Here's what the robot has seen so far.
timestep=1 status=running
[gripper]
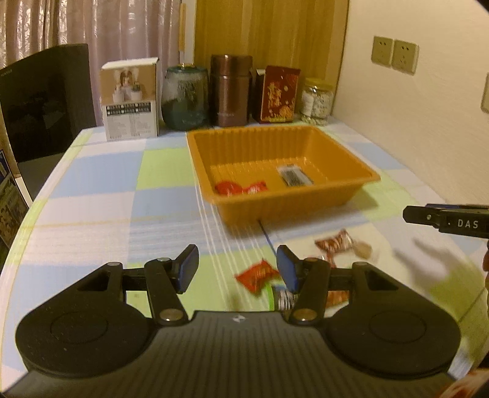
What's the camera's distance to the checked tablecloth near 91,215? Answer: I'd say 28.9 cm.
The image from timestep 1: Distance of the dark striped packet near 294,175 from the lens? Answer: It's about 36.9 cm away.
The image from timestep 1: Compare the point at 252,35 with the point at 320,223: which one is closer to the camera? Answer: Looks like the point at 320,223.
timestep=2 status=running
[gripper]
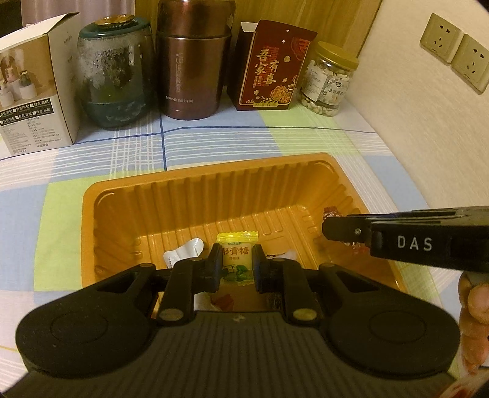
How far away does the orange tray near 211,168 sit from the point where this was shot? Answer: The camera is 21.1 cm from the orange tray near 211,168.
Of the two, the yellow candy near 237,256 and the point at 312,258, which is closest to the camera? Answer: Pretty sure it's the yellow candy near 237,256.
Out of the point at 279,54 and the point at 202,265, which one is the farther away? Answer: The point at 279,54 is farther.
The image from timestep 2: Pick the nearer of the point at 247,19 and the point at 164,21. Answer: Going with the point at 164,21.
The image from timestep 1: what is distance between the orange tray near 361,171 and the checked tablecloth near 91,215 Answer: Just about 42.7 cm.
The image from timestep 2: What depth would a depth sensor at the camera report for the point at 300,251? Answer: It's about 24.7 cm away.
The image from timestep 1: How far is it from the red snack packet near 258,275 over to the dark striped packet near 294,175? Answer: About 19.8 cm, straight-line.
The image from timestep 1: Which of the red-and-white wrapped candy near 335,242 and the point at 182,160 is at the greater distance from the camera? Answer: The point at 182,160 sits farther back.
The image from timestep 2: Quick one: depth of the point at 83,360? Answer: Estimated at 3.4 cm.
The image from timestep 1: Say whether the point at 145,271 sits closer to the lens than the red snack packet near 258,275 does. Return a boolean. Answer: true
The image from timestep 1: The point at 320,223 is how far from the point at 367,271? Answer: Looks like 24.2 cm.
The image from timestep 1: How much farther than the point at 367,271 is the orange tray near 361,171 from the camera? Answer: Around 25.6 cm deeper.
